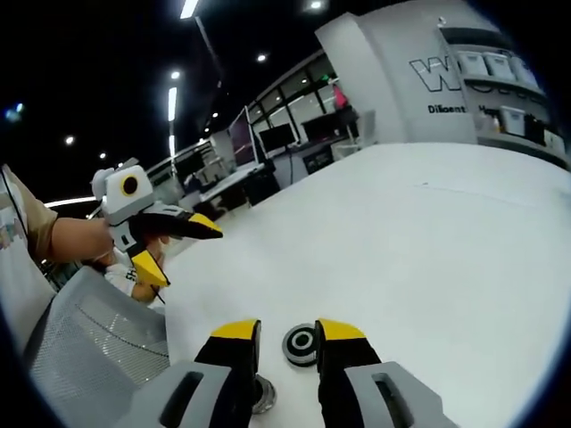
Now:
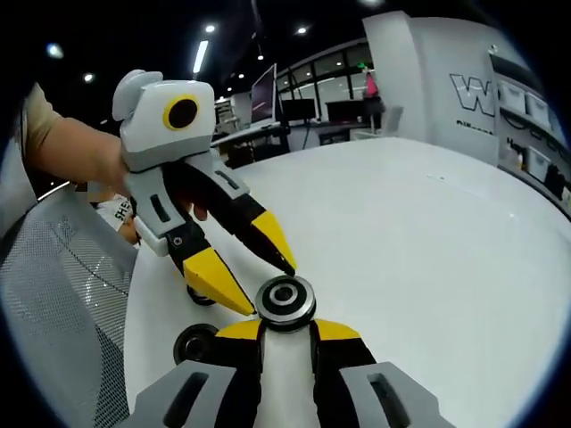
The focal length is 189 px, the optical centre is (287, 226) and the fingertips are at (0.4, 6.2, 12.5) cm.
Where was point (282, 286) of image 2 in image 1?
[301, 334]
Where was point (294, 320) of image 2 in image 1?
[310, 359]
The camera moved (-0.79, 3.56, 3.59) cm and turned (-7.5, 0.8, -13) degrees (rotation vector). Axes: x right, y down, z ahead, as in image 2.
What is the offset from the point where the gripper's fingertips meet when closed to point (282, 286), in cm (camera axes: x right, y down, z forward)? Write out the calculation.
In image 1: (301, 334)
Lens distortion: too large to triangulate
Depth by eye ≈ 13.2 cm
Right of the camera = (x − centre x) × depth ÷ focal length = (282 − 287) × 13.2 ÷ 189 = -0.3 cm
Down from the camera = (y − centre y) × depth ÷ focal length = (286 − 226) × 13.2 ÷ 189 = 4.2 cm
From the fingertips = (right, down, depth) − fingertips = (-0.3, 4.2, 13.2) − (0.4, 6.2, 12.5) = (-0.7, -2.0, 0.7) cm
Would closing now pinch that exact spot? no
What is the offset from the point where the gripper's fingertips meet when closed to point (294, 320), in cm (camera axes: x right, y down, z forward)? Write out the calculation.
In image 1: (310, 359)
Lens distortion: too large to triangulate
Depth by eye ≈ 11.1 cm
Right of the camera ≈ 0.4 cm
Down from the camera ≈ 6.0 cm
From the fingertips = (right, down, depth) − fingertips = (0.4, 6.0, 11.1) − (0.4, 6.2, 12.5) = (0.0, -0.2, -1.4) cm
Would closing now pinch that exact spot? yes
